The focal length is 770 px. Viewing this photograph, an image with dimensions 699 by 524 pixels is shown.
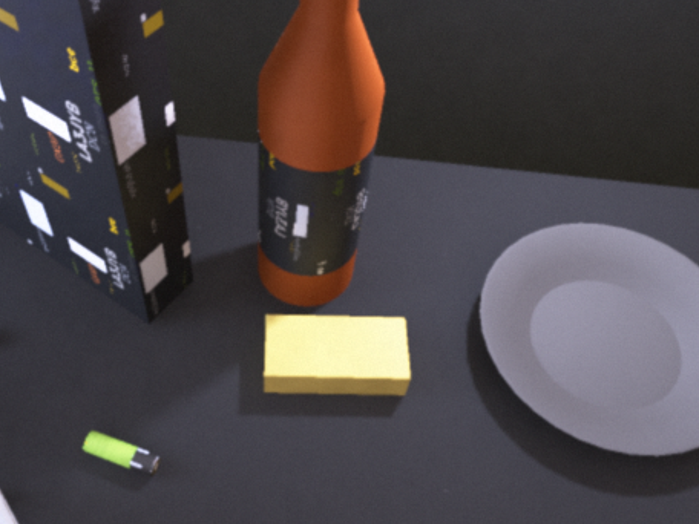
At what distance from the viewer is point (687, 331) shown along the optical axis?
609 mm

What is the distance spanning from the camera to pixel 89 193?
1.572 ft

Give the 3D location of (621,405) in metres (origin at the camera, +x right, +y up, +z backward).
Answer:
(0.196, -0.104, -0.568)

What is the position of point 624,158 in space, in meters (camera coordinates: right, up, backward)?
(0.335, 0.125, -0.976)

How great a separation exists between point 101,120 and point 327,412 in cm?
25.5

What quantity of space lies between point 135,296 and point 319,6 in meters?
0.251

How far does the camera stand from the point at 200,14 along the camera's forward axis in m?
0.840

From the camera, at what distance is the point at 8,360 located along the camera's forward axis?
21.35 inches

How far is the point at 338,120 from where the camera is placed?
0.448 meters

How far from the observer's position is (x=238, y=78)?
90.7 cm

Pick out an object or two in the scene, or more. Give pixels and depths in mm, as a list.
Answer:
- box [336,354]: 543 mm
- battery [121,454]: 495 mm
- plate [616,339]: 602 mm

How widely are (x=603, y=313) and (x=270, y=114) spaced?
31.7cm

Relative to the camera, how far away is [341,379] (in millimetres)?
535

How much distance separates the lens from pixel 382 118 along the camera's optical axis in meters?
0.945
